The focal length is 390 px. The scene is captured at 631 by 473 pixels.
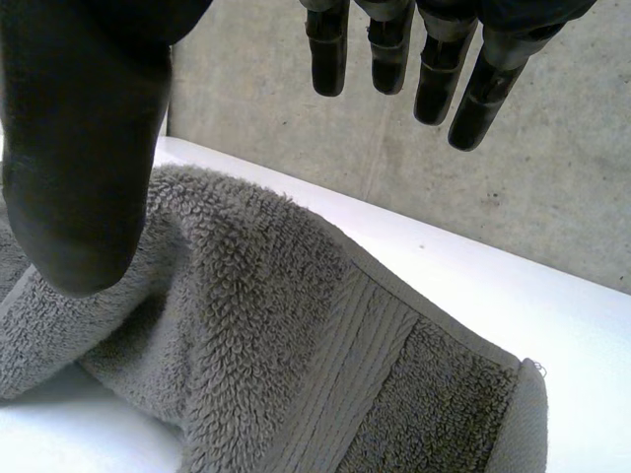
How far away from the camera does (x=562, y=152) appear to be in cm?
53.2

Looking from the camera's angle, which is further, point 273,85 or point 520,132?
point 273,85

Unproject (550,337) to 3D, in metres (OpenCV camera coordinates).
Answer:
(0.242, 0.106, 0.391)

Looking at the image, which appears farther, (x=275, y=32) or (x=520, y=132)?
(x=275, y=32)

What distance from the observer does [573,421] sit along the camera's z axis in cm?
29.4

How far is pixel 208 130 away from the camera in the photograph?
0.919 meters

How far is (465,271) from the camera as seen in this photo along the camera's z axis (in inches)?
19.64

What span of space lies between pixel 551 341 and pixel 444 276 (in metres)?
0.132

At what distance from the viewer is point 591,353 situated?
377mm

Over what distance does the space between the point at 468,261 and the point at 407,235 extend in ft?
0.317

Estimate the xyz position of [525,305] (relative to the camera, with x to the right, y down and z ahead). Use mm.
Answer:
(246, 84, 443)

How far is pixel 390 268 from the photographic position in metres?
0.468

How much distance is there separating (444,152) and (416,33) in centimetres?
19.3

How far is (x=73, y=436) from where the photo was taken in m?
0.209

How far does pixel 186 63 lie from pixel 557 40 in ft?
2.489

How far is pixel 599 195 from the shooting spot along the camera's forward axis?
51.7cm

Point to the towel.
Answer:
[276,336]

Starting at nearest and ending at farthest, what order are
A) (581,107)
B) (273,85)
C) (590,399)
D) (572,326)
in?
(590,399)
(572,326)
(581,107)
(273,85)
